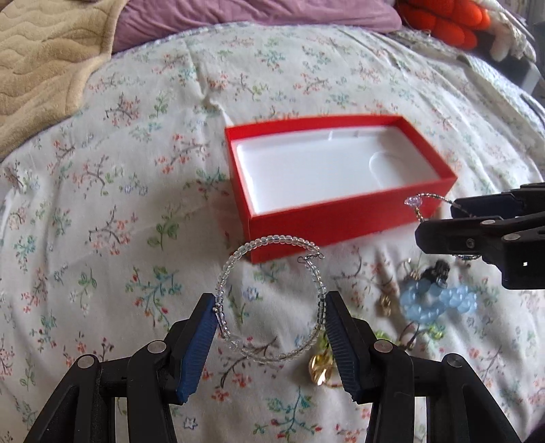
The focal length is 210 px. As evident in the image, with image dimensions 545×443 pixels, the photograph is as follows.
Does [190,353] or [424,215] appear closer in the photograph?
[190,353]

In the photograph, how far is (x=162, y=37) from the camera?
381 mm

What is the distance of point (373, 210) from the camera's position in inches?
6.54

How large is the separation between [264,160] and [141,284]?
0.445ft

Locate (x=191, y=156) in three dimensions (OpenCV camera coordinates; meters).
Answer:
(-0.082, -0.073, 0.232)

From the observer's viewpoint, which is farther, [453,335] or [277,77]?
[277,77]

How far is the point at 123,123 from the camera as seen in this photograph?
273 millimetres

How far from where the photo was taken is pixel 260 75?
0.999 feet

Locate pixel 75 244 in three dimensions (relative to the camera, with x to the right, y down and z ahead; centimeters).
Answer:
(-18.9, 1.5, 18.3)

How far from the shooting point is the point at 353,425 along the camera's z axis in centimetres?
12.1

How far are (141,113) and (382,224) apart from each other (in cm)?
32.1

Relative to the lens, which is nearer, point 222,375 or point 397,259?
point 222,375

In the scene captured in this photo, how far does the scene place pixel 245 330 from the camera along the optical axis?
15.4cm

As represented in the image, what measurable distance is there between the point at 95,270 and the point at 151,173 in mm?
107

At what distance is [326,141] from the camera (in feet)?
0.682

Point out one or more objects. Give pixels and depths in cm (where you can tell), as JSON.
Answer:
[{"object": "beige blanket", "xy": [37, 57]}, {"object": "gold charm", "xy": [321, 367], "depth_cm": 14.2}, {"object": "clear beaded bracelet", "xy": [266, 244]}, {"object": "red box", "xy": [340, 218], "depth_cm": 16.2}, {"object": "purple pillow", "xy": [238, 13]}]

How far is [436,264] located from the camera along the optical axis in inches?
6.86

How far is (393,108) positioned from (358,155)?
17.2 centimetres
